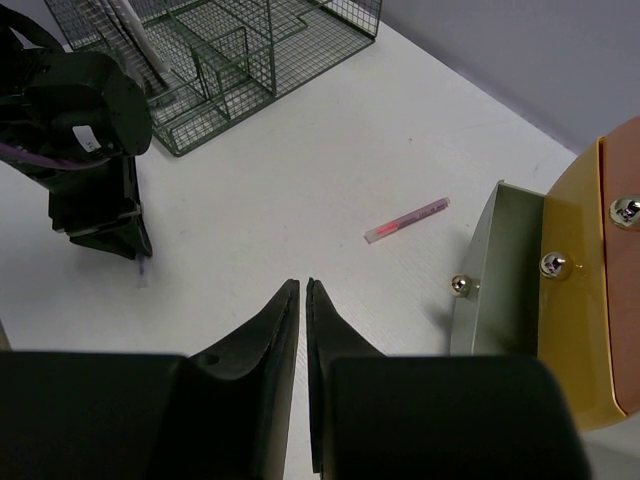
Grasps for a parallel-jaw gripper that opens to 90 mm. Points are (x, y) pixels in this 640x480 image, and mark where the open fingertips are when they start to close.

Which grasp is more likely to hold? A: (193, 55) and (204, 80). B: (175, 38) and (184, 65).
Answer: A

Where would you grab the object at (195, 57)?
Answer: [[187, 70], [209, 64]]

